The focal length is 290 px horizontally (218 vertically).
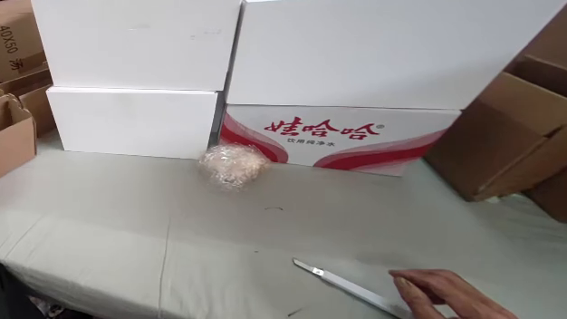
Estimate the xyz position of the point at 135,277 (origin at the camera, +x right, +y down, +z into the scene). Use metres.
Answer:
(-0.197, 0.241, 0.419)

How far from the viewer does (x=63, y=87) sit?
450 mm

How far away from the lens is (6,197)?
41.4cm

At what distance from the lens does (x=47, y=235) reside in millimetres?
403

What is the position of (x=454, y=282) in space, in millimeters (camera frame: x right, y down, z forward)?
(154, 169, 477)

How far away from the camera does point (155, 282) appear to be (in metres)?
0.43

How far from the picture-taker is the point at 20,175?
0.47 metres

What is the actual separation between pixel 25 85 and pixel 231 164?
64.7 centimetres

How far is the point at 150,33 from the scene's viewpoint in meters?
0.43

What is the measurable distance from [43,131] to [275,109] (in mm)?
589

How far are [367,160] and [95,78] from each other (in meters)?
0.58

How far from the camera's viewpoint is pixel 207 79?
1.703 ft

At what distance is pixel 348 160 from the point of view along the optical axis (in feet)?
2.44

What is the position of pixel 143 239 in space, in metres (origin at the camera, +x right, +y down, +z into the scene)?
(-0.208, 0.188, 0.472)

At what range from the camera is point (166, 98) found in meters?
0.53

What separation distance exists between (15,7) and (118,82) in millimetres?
437
